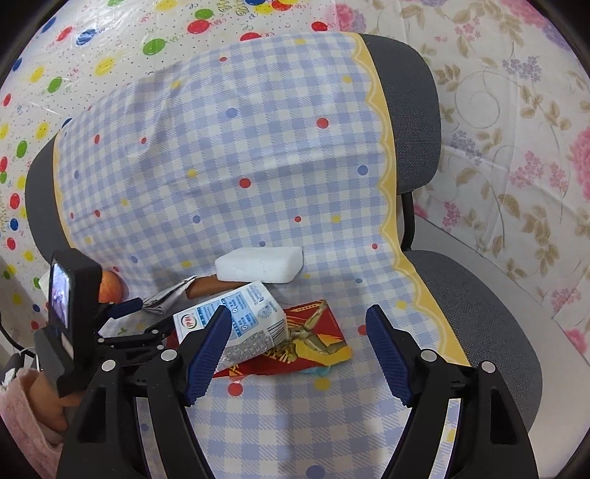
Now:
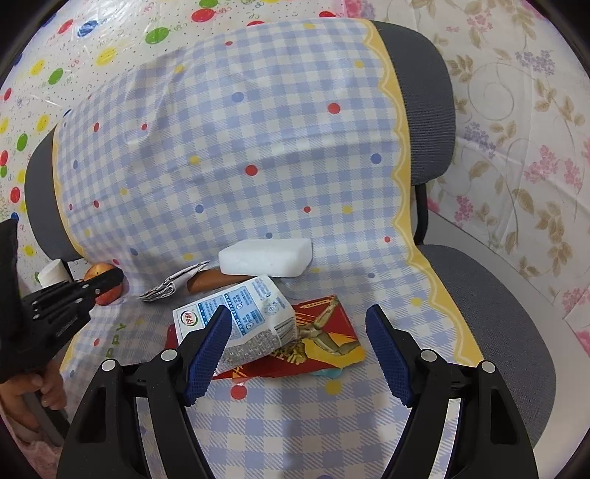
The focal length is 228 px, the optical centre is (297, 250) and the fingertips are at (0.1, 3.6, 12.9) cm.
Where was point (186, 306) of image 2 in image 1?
[186, 310]
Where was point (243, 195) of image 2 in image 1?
[237, 206]
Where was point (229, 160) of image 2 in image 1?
[224, 173]
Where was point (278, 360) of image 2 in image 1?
[271, 360]
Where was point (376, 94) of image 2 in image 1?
[363, 108]
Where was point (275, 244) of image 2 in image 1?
[268, 252]
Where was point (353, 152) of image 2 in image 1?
[341, 165]
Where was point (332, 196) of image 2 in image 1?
[321, 207]
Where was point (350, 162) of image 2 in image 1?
[338, 174]
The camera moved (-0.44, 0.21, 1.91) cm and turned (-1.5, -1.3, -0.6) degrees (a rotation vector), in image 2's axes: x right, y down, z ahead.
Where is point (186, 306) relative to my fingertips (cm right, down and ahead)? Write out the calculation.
Same point in image 1: (186, 310)
Lens distortion: too large to triangulate
Depth ~ 19.7 cm
Right of the camera ~ -10.8 cm
Down from the camera ~ 5.4 cm
Offset = (right, down, depth) - fingertips = (-10.8, 5.4, 19.7) - (0.1, 3.6, 12.9) = (-10.9, 1.8, 6.8) cm
Between the fingers? no
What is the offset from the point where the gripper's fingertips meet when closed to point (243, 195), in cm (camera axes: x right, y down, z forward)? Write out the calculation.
Same point in image 1: (237, 206)
Lens distortion: small
With the camera's turn undone = (237, 206) rotated by (1.5, 1.3, 0.6) degrees = (243, 199)
Shift in y = 199 - 195 = 4 px, too small to triangulate
Depth ~ 28.1 cm
Right of the camera ~ -7.0 cm
Down from the camera ~ -7.1 cm
Offset = (right, down, depth) - fingertips = (-7.0, -7.1, 28.1) - (0.1, 3.6, 12.9) = (-7.1, -10.7, 15.2) cm
Between the fingers? no
